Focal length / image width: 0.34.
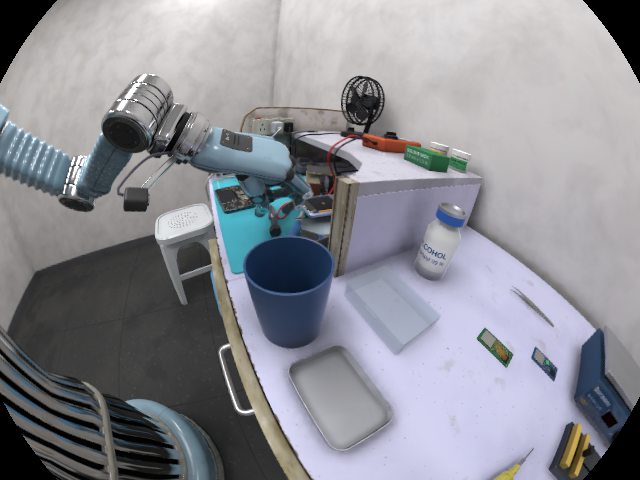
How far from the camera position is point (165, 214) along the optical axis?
103.8 centimetres

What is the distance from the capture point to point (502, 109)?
292 millimetres

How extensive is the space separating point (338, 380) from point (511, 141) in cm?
55.0

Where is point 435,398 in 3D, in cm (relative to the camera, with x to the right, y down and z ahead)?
(10.8, 14.9, 14.2)

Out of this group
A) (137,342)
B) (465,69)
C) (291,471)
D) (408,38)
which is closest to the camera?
(291,471)

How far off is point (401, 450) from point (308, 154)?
32.83 inches

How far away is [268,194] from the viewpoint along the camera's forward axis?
0.309 metres

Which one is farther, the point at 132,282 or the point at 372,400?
the point at 132,282

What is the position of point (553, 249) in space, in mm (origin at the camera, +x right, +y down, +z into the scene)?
(502, 20, 263)

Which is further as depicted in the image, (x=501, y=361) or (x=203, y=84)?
(x=203, y=84)

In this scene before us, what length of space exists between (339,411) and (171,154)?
0.976ft

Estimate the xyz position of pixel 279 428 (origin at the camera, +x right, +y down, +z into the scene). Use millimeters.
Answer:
(-36, 167, 136)

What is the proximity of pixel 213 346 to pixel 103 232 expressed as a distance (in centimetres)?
151.3

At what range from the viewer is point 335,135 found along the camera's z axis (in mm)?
629

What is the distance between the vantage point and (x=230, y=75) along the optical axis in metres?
1.173

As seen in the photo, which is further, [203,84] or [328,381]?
[203,84]

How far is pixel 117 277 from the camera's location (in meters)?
1.106

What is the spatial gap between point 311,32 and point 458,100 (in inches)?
38.02

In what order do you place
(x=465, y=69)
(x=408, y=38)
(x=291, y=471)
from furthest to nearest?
(x=408, y=38) > (x=465, y=69) > (x=291, y=471)

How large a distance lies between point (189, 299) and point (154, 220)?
880mm

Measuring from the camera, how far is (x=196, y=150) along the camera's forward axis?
0.190 meters

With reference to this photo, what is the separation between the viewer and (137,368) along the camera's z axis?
0.653 meters

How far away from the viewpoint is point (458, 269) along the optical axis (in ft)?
1.004
